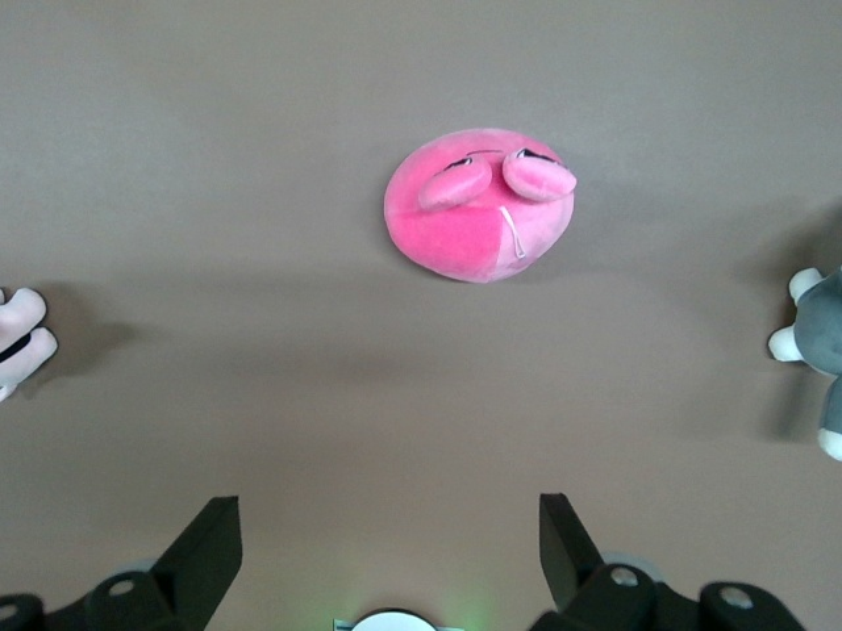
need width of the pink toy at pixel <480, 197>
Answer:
Somewhere near 18.5 cm.
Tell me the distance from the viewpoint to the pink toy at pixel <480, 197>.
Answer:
I'd say 44.0 cm.
